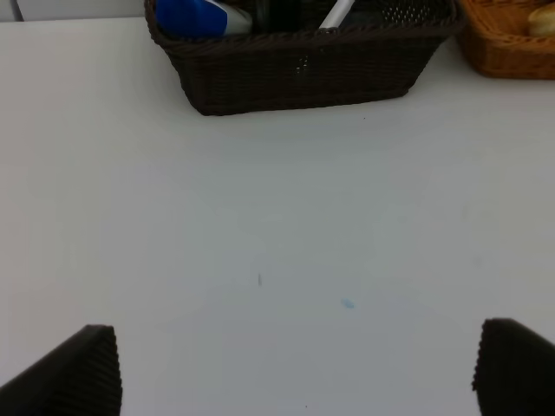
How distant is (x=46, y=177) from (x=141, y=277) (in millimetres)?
140

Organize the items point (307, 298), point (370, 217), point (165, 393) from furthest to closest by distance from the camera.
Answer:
point (370, 217) > point (307, 298) > point (165, 393)

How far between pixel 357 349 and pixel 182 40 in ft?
0.946

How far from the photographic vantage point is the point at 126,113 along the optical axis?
1.729 feet

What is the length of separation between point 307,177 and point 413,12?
0.231m

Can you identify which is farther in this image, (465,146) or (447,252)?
(465,146)

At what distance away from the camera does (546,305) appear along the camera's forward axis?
0.423 m

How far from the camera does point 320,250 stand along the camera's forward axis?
44.0 centimetres

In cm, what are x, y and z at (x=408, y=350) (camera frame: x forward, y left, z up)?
(39.1, -9.7, -10.7)

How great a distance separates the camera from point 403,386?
0.374 meters

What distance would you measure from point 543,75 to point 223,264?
425mm

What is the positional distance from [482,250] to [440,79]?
22.6 cm

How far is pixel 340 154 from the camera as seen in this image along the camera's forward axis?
0.512 m

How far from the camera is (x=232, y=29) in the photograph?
1.649 ft

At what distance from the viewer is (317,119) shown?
1.773 feet

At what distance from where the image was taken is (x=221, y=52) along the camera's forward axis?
452mm

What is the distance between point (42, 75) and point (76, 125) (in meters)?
0.084

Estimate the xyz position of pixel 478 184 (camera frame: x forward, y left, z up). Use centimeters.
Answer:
(50.0, -19.0, 2.0)

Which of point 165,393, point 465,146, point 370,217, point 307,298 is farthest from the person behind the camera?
point 465,146

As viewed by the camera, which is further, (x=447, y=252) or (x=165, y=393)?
(x=447, y=252)

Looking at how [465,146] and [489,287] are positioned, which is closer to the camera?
[489,287]

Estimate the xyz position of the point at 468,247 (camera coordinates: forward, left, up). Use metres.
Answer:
(0.453, -0.164, -0.036)

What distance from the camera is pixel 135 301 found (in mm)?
402
